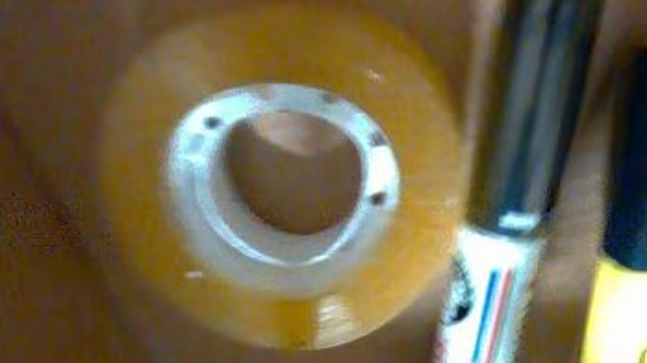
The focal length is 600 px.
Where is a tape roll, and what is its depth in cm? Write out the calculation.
Pixel: (291, 289)
Edge pixels: (101, 175), (466, 175)
Size in pixels = 466 - 101 = 365 px
Real size ≈ 5.8 cm
Depth = focal length * real size / size in pixels = 600 * 5.8 / 365 = 9.5 cm
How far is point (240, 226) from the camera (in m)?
0.105
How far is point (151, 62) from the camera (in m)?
0.089
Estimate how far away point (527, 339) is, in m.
0.122
